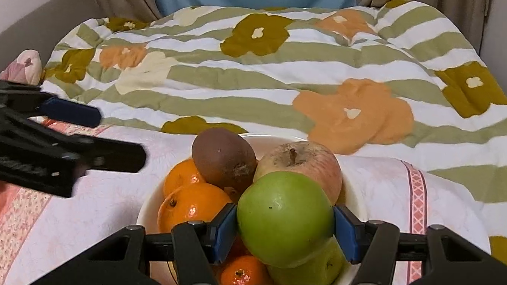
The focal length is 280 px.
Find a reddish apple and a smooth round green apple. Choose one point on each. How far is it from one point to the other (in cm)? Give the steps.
Reddish apple: at (311, 160), depth ≈ 20.8 cm
Smooth round green apple: at (284, 214), depth ≈ 11.4 cm
Gap across the image ≈ 2.7 cm
Depth gap = 20.8 − 11.4 = 9.4 cm
Distance = √(gap across the image² + depth gap²) = √(2.7² + 9.4²) = 9.8 cm
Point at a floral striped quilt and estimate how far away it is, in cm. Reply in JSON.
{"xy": [389, 81], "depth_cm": 65.3}
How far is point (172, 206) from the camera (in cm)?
17.9
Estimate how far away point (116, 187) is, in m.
0.298
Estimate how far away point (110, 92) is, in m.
0.841
